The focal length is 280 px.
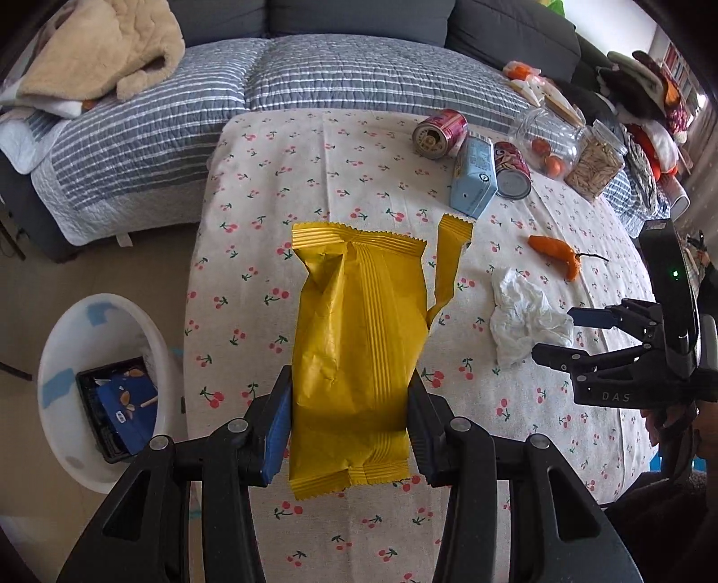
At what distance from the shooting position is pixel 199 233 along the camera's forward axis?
223 millimetres

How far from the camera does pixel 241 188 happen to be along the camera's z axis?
0.25 m

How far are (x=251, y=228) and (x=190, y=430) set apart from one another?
0.560ft

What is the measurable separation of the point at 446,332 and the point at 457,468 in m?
0.14

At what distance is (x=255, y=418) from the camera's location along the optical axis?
3.12 inches

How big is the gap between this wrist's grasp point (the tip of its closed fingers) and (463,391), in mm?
97

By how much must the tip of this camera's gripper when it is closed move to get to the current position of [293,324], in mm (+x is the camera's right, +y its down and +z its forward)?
(-39, -20, 56)

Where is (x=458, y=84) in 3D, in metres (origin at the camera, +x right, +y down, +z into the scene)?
(0.191, -0.386, 0.347)

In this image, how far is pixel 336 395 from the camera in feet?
0.32

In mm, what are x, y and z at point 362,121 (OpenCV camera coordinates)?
(15, -244, 314)

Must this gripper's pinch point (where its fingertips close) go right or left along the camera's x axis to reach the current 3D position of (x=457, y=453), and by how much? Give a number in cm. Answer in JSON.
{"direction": "right", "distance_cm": 3.1}

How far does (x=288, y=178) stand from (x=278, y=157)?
0.05 m

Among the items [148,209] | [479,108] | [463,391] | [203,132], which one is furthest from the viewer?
[148,209]

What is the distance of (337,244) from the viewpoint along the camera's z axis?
12.4cm

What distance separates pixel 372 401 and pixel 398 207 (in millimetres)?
202

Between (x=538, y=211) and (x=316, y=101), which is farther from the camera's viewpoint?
(x=316, y=101)

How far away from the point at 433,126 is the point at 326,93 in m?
0.19

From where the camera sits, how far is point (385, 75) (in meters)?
0.33

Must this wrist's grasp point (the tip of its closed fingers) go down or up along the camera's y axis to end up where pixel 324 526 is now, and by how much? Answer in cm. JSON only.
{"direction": "down", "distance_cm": 10.1}

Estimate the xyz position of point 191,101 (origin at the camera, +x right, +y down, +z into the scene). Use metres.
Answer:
(-0.244, -0.308, 0.283)

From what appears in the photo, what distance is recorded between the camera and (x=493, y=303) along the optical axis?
0.21 metres

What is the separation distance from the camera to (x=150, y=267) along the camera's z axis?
0.52 meters

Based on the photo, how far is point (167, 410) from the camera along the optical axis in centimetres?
15.8

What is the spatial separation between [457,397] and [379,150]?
0.28 metres

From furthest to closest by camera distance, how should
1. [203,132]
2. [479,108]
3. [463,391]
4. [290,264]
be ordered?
[479,108] > [203,132] > [290,264] > [463,391]

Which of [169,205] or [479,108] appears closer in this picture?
[479,108]

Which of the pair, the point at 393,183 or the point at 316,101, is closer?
the point at 393,183
